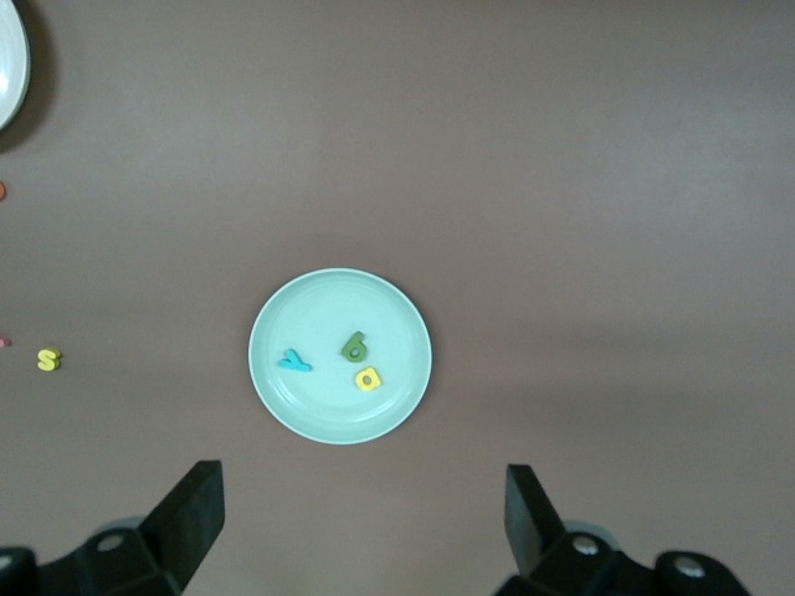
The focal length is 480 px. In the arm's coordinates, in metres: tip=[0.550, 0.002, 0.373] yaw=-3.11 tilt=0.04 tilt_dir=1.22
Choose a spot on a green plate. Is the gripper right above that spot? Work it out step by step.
Green plate: at (398, 312)
Spot straight below the gripper: (392, 304)
Offset right in the picture ≈ 0.007 m
Offset up in the picture ≈ -0.009 m
Picture right, in the arm's axes = (cos(yaw), sin(yaw)) = (cos(-3.11), sin(-3.11)) = (-1.000, -0.032)
Picture up, in the arm's axes = (-sin(yaw), cos(yaw)) = (0.032, -1.000)
Move = offset right · picture right + offset up · picture up = 0.007 · (-1.000, -0.032) + (-0.009) · (0.032, -1.000) = (-0.007, 0.009) m
New position = tip + move = (0.550, 0.002) + (-0.007, 0.009) = (0.543, 0.011) m
Distance to move = √((-0.007)² + 0.009²) = 0.011 m
Lined up (within 0.02 m)? 0.011 < 0.02, so yes
